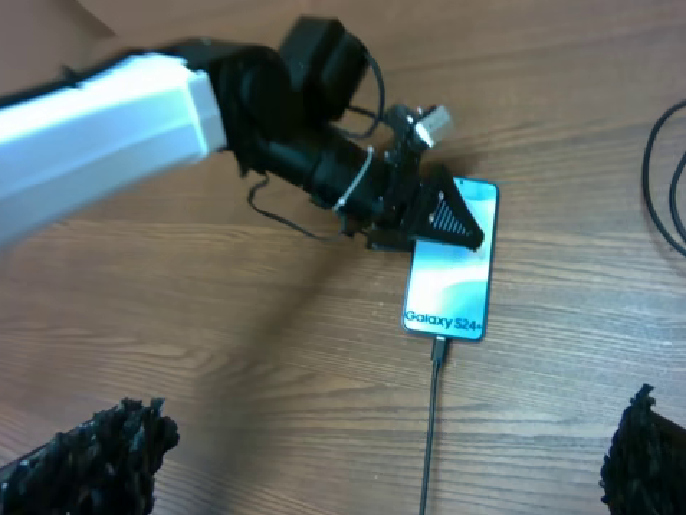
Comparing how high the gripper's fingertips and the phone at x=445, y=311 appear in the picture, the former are lower.
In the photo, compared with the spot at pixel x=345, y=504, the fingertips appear higher.
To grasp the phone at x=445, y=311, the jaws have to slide right.
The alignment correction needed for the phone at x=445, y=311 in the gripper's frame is 0.048 meters to the right and 0.157 meters down.
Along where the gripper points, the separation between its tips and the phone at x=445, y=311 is 0.306 meters.
